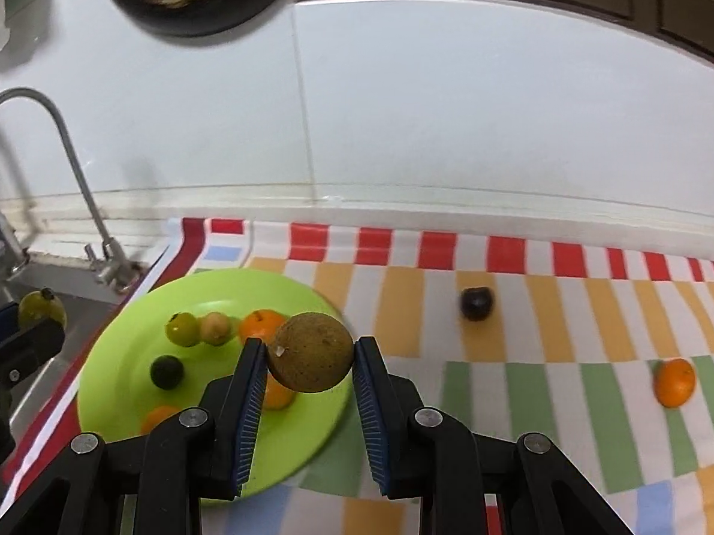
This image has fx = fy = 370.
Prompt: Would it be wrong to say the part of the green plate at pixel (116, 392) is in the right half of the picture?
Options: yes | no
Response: yes

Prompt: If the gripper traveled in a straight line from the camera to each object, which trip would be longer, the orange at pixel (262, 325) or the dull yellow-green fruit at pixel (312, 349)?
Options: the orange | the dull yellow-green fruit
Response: the orange

